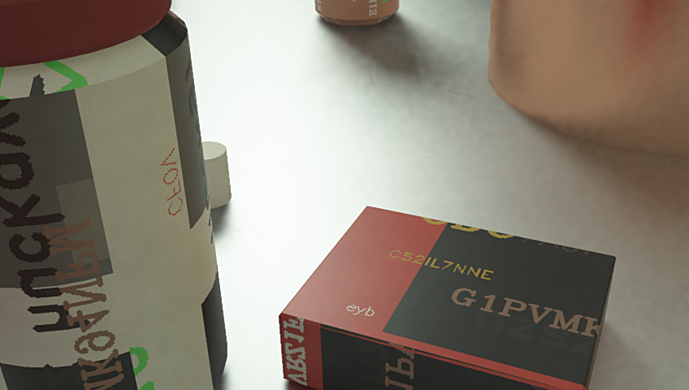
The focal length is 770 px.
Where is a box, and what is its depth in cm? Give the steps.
Position in the image: (445, 310)
Edge pixels: (300, 289), (597, 348)
Apparent size = sqrt((597 - 300)^2 + (348 - 289)^2) = 303 px
Real size ≈ 8.7 cm
Distance from the camera = focal length * real size / apparent size = 770 * 8.7 / 303 = 22.1 cm
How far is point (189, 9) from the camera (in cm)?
59.1
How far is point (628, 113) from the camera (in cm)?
36.1
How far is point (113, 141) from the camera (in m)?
0.168
